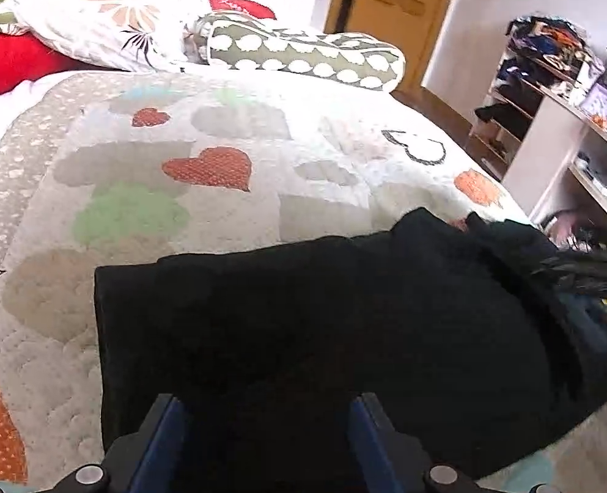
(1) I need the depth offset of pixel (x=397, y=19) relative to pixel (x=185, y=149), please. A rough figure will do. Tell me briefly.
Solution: The range offset of pixel (x=397, y=19) beyond pixel (x=185, y=149) is 87 inches.
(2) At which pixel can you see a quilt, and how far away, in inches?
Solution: (x=176, y=190), 13 inches
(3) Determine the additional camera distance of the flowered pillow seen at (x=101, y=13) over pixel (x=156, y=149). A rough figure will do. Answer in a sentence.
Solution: Relative to the camera, the flowered pillow seen at (x=101, y=13) is deeper than pixel (x=156, y=149) by 4 inches.
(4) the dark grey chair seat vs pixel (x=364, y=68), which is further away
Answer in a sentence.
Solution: There isn't a dark grey chair seat in this view.
